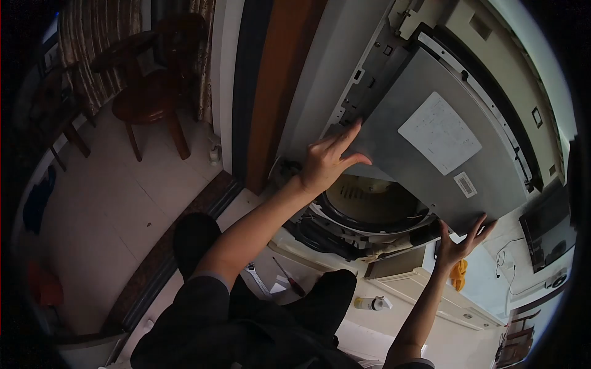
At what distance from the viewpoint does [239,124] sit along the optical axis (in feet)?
2.03

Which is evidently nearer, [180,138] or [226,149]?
[226,149]

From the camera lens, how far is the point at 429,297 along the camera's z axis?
0.28m

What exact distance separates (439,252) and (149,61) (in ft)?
4.75

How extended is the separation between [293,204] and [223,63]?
0.48m

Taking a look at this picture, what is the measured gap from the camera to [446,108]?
0.570 ft

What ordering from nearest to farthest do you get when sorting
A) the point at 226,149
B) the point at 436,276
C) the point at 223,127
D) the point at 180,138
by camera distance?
the point at 436,276 → the point at 223,127 → the point at 226,149 → the point at 180,138

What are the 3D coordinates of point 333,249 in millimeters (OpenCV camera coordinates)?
(183, 301, 814)

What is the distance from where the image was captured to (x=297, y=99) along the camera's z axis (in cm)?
72.2

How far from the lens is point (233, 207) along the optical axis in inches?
33.22

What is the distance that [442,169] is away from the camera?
236mm

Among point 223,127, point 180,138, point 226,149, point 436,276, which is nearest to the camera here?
point 436,276

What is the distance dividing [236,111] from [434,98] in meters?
0.57

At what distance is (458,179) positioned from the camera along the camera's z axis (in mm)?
228

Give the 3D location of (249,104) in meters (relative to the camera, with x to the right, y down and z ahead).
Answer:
(-0.132, -0.239, 0.527)

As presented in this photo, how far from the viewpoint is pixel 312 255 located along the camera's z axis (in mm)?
811

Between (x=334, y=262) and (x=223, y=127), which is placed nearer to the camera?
(x=223, y=127)

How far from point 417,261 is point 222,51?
0.97 metres

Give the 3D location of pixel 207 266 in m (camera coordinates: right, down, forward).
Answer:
(-0.140, 0.135, 0.263)

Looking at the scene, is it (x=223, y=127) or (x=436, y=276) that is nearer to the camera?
(x=436, y=276)

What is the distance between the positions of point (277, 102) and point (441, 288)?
2.067 feet

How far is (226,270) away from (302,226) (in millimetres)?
565

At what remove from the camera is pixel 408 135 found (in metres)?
0.24
